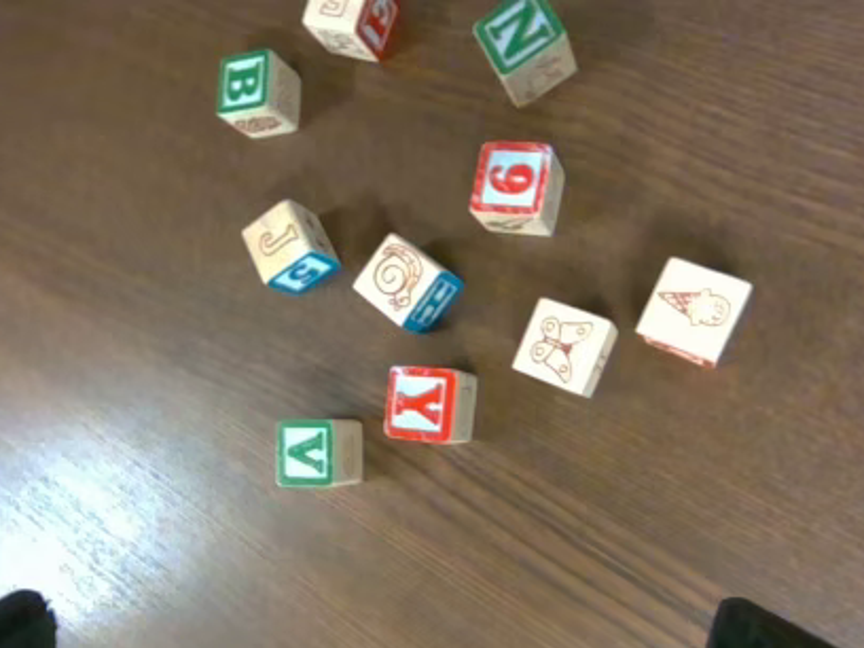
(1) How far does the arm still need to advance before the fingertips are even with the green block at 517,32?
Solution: 0.246 m.
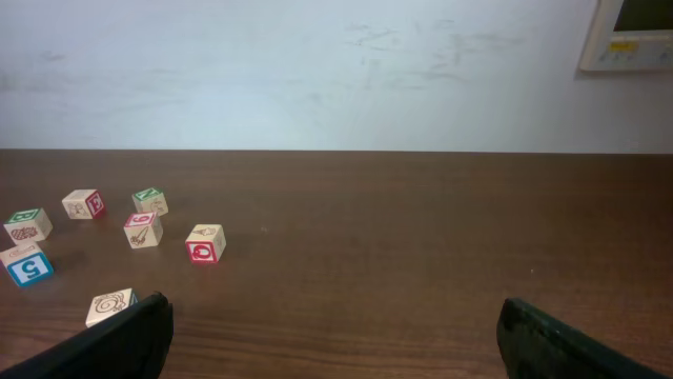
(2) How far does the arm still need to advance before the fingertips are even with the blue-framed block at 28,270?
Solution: 0.206 m.
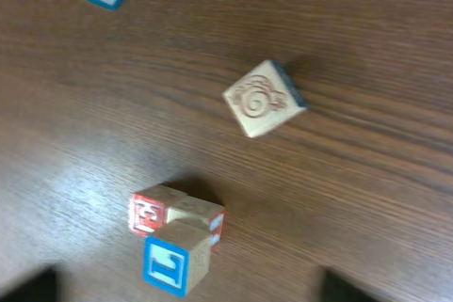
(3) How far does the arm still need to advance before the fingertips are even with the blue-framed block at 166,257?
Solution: 0.066 m.
